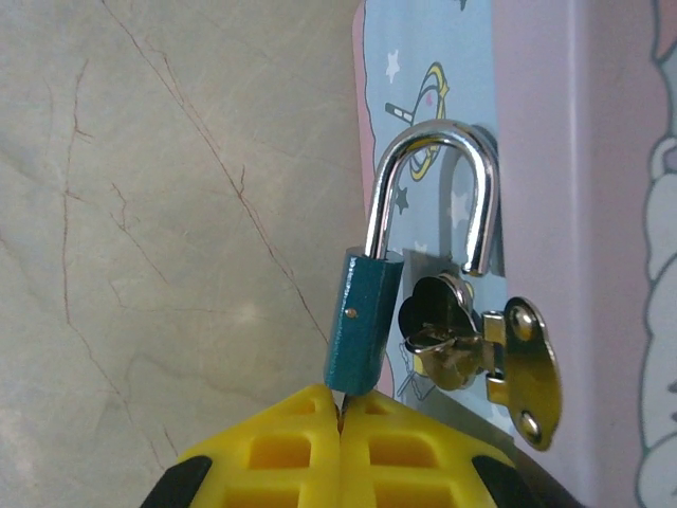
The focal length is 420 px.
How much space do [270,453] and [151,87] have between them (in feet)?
0.284

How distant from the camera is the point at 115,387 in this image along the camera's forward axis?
10.3 cm

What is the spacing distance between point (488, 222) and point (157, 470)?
0.336 feet

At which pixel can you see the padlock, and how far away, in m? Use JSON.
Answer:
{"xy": [362, 318], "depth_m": 0.074}

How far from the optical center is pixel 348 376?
0.077 m

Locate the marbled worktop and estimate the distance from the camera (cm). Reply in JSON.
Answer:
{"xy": [159, 213], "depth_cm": 10.2}

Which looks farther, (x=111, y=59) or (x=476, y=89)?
(x=111, y=59)

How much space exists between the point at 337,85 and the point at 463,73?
0.049m

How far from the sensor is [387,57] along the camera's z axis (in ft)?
0.316

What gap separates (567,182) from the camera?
0.159 feet

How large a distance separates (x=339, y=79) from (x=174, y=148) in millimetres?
48

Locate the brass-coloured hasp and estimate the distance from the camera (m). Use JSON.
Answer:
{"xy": [524, 369], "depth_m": 0.058}

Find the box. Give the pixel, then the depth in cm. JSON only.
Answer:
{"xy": [465, 64], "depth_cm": 7.1}

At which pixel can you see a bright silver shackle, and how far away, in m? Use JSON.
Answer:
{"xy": [434, 139], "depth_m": 0.069}

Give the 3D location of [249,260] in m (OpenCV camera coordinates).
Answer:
(-0.022, 0.001, 0.110)

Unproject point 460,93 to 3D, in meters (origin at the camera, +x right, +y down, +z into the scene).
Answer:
(0.022, -0.028, 0.073)

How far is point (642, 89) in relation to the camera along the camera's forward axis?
48 mm

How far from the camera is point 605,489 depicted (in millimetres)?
52

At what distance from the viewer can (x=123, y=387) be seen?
103mm

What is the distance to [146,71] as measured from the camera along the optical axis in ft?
0.325

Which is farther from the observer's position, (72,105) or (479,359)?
(72,105)
